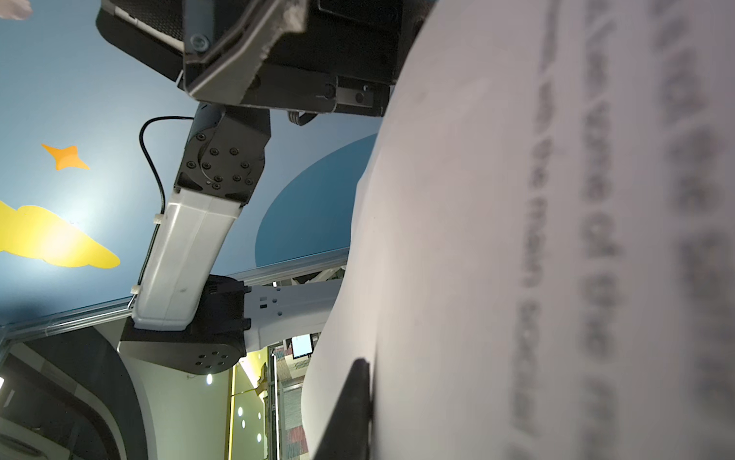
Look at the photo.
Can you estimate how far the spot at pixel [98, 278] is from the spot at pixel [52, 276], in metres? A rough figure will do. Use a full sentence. The distance from the spot at pixel [52, 276] to the spot at pixel [98, 278] is 0.07 metres.
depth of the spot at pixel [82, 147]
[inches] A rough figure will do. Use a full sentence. Relative to the camera, the spot at pixel [82, 147] sits at a depth of 22 inches.
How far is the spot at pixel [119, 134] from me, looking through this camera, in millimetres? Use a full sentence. Measured from the camera, the spot at pixel [119, 134] is 566 millimetres away.
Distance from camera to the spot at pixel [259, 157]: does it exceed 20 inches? no
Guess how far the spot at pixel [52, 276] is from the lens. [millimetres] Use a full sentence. The camera is separated from the spot at pixel [52, 276] by 740 millimetres.
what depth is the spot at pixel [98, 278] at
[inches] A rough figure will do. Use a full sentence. The camera is separated from the spot at pixel [98, 278] by 31 inches.
